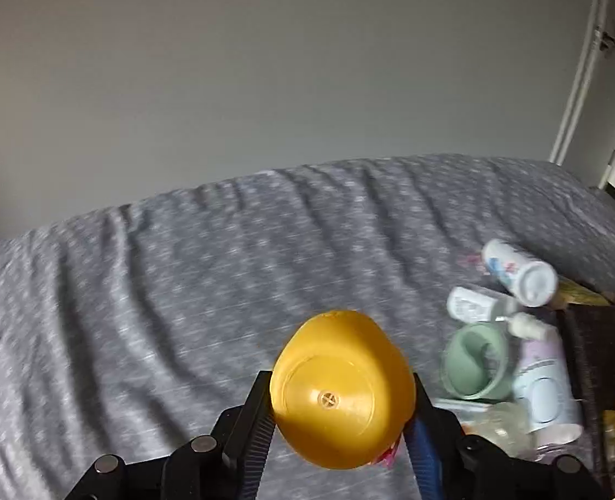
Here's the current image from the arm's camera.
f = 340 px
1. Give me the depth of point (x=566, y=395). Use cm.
19
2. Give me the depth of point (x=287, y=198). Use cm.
44
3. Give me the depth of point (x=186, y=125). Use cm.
92
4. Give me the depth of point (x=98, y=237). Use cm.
41
